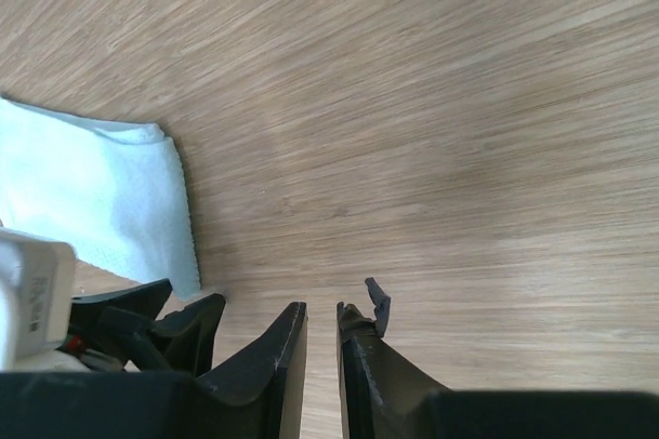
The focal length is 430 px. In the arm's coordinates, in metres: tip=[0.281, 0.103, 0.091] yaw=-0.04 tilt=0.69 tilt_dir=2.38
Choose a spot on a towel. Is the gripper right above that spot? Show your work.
Towel: at (92, 184)
Spot straight below the gripper: (407, 237)
Gap right in the image ≈ -0.241 m
Gap up in the image ≈ -0.005 m (measured parallel to the ground, though from here the point appears above the landing spot)
Image right, in the arm's axes = (cos(yaw), sin(yaw)) = (cos(-0.04), sin(-0.04)) = (0.999, -0.040)
Image up, in the arm's axes = (-sin(yaw), cos(yaw)) = (0.040, 0.999)
Move = gap right × image right + gap up × image up = -0.241 × (0.999, -0.040) + (-0.005) × (0.040, 0.999) = (-0.241, 0.005) m
New position = tip + move = (0.281, 0.103) + (-0.241, 0.005) = (0.040, 0.108) m
Distance to move = √((-0.241)² + 0.005²) = 0.241 m
Lined up (within 0.02 m)? 0.241 ≥ 0.02, so no
